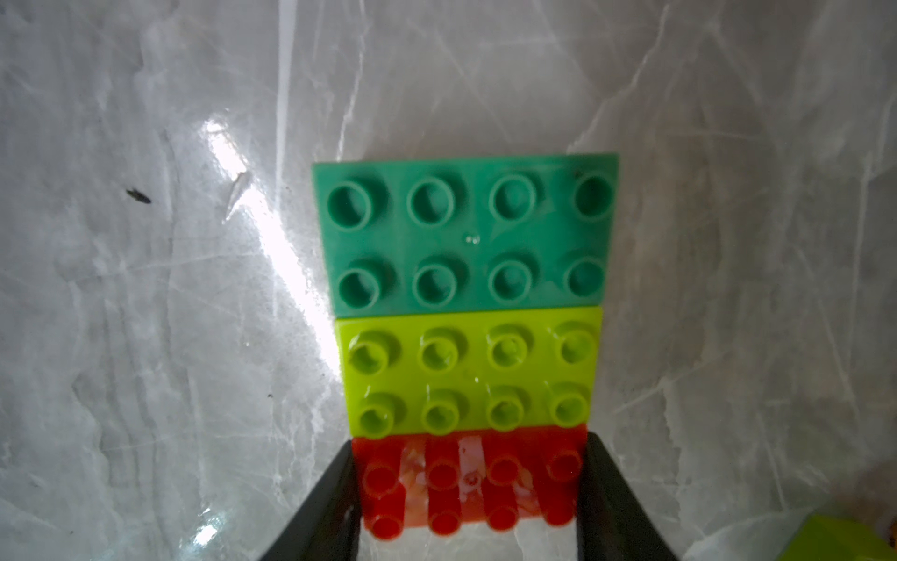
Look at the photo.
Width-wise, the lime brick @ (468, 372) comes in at 2.9cm.
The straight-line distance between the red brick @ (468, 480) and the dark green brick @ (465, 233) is 6.0cm.
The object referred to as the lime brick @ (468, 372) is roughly 5.9cm long.
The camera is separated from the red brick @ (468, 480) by 8.2cm.
